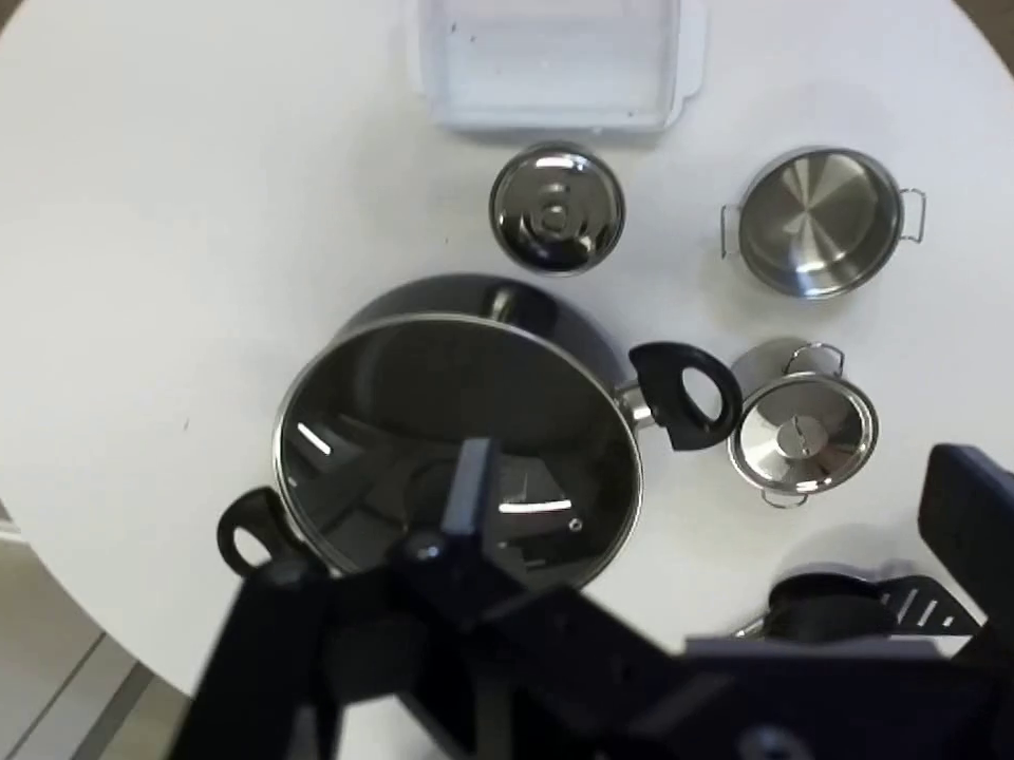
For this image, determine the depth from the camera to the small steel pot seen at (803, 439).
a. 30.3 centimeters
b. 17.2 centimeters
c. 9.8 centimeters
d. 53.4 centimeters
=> d
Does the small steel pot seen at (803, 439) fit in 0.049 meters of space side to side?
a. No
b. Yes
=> a
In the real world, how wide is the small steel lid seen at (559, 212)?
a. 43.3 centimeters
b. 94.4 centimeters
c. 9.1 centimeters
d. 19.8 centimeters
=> c
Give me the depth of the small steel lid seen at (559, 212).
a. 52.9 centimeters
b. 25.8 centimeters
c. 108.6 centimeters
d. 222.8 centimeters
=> a
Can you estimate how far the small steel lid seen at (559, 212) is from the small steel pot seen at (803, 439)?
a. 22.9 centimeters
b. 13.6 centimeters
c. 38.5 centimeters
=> a
